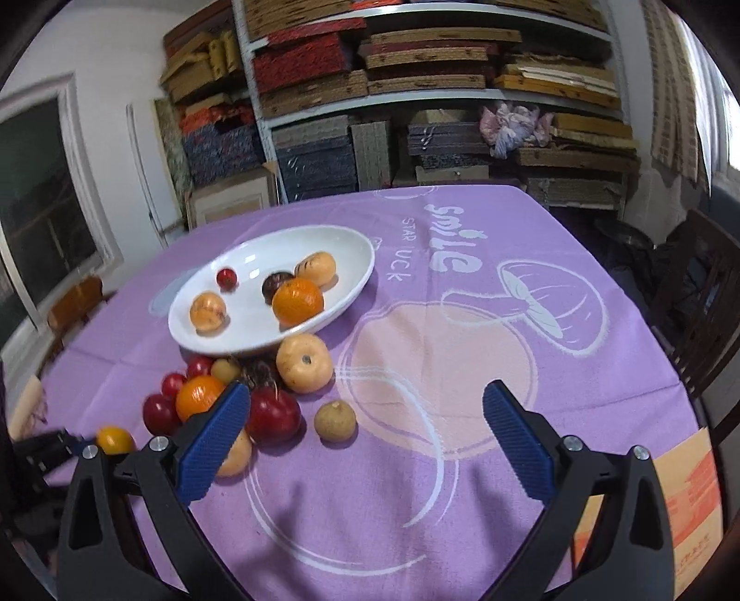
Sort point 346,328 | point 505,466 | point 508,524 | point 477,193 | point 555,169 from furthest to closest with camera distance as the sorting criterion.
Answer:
point 555,169, point 477,193, point 346,328, point 505,466, point 508,524

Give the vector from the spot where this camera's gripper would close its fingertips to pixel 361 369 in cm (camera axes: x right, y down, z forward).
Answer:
(-0.5, 1.6, 9.5)

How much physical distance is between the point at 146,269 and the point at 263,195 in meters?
0.86

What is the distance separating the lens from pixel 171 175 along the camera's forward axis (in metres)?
1.27

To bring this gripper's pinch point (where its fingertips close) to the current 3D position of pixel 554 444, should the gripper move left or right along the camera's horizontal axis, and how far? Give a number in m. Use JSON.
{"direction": "right", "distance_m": 0.054}

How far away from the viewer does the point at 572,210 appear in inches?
41.50

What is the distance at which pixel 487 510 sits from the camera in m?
0.12

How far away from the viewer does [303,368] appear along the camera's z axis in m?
0.20

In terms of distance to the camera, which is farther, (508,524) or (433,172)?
(433,172)

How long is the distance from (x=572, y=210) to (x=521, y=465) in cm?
146.3

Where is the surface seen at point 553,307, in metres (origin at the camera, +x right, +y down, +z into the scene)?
(0.189, 0.003, 0.240)

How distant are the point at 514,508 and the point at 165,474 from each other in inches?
6.63

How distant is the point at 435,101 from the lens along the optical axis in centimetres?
107.6

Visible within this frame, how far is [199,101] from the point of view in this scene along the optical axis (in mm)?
1232

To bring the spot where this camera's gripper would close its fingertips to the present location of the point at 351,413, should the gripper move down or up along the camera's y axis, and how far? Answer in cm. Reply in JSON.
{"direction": "down", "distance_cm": 3.4}

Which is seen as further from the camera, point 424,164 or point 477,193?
point 424,164

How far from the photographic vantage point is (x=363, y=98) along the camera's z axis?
1035 millimetres

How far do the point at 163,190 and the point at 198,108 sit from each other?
55.3 centimetres

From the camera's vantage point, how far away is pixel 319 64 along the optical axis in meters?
0.88

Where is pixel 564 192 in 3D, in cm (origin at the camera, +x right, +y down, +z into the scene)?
(92.7, -52.2, 100.7)

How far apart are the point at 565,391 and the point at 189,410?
0.907 feet

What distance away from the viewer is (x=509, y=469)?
0.447ft

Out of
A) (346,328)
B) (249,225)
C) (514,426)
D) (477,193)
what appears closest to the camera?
(514,426)

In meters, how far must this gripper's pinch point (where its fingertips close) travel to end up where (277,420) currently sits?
0.07

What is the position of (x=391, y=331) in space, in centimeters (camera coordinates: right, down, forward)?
(2.4, 2.4, 25.5)

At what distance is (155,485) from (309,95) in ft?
4.70

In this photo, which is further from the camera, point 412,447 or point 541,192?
point 541,192
